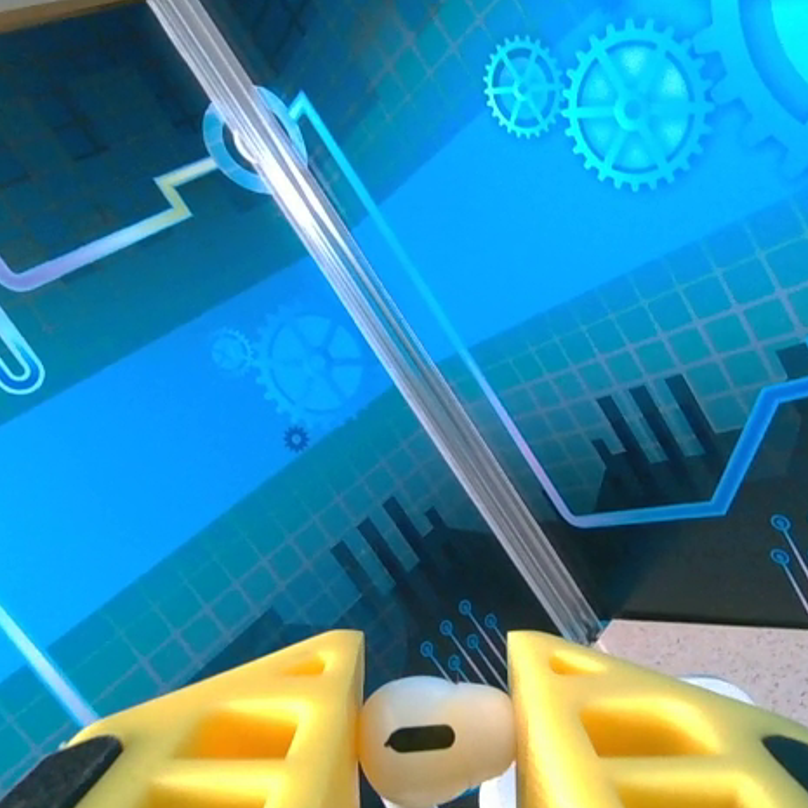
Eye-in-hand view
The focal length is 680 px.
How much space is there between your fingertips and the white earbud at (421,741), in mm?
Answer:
13mm
